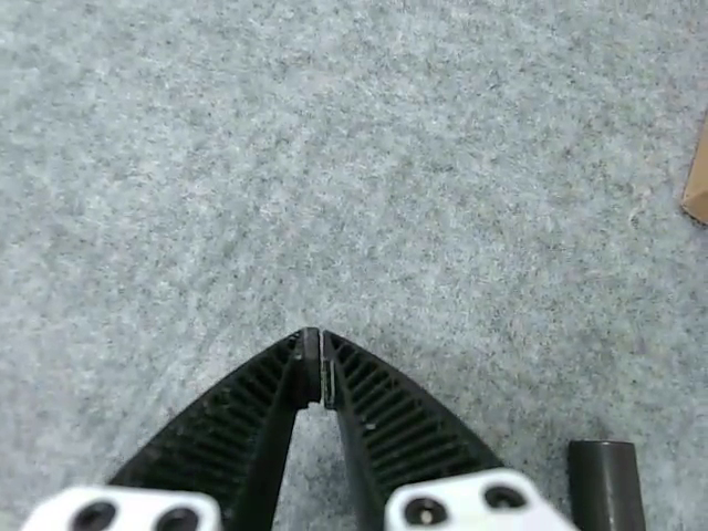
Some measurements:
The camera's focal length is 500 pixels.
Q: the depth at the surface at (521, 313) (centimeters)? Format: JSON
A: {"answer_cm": 16.2}
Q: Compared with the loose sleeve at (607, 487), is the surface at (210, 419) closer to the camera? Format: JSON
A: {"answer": true}
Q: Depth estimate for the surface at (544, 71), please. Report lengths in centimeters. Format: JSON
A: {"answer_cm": 19.4}
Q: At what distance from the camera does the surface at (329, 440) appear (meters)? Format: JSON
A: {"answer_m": 0.145}
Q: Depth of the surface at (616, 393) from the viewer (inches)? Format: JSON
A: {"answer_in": 6.2}
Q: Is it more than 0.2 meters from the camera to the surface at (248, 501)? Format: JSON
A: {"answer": false}
